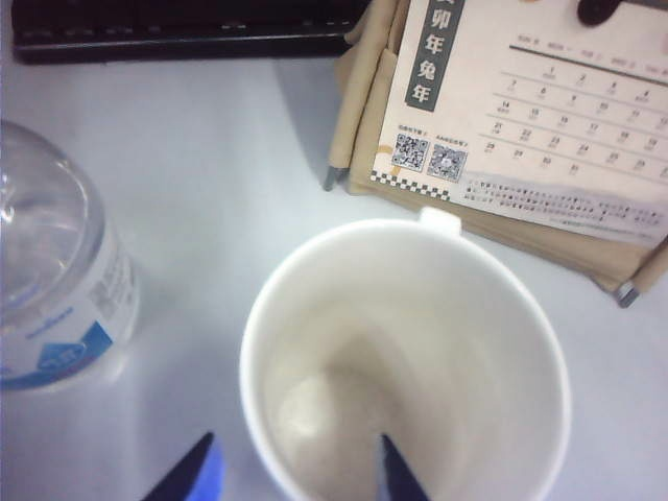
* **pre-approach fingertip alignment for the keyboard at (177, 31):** 10 cm to the left, 5 cm up.
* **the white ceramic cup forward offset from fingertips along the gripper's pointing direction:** 8 cm.
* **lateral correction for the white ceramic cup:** 4 cm to the right.
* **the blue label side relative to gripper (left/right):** Left.
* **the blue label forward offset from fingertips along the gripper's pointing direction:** 8 cm.
